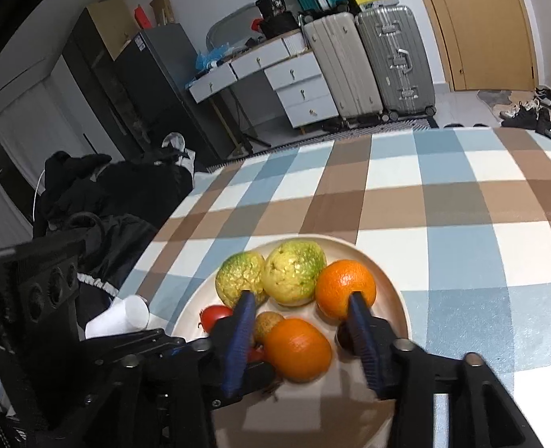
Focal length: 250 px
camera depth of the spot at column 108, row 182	625 millimeters.
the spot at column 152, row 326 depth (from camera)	259 millimeters.
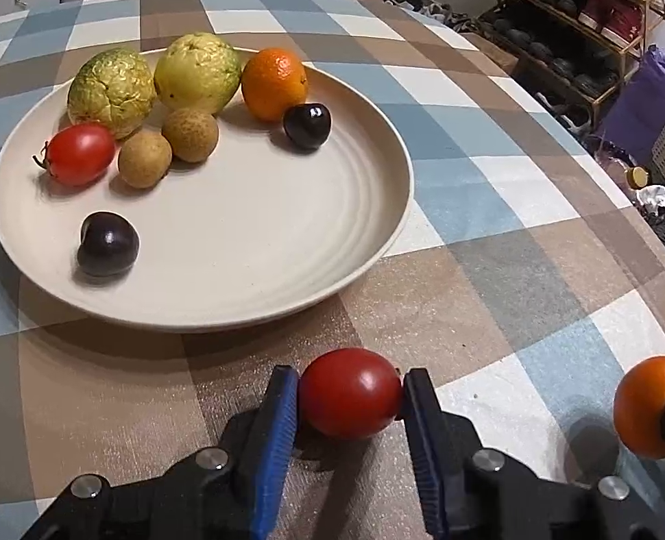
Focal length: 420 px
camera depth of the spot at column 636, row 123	981 millimeters.
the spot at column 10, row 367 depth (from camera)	117 millimeters.
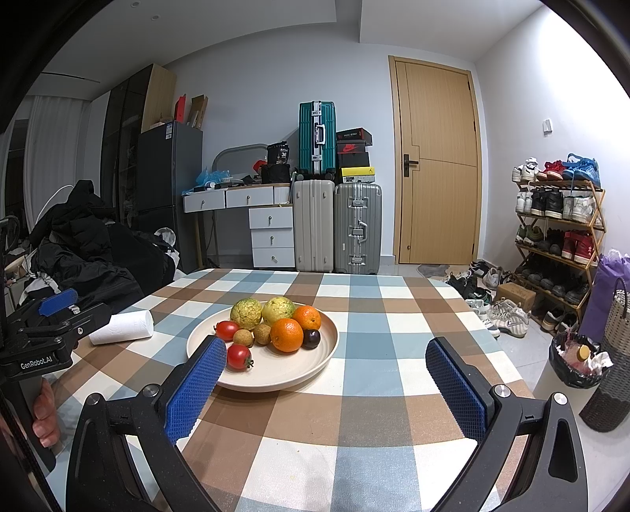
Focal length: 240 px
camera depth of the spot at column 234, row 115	1921 millimeters.
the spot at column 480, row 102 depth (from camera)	1644 millimeters.
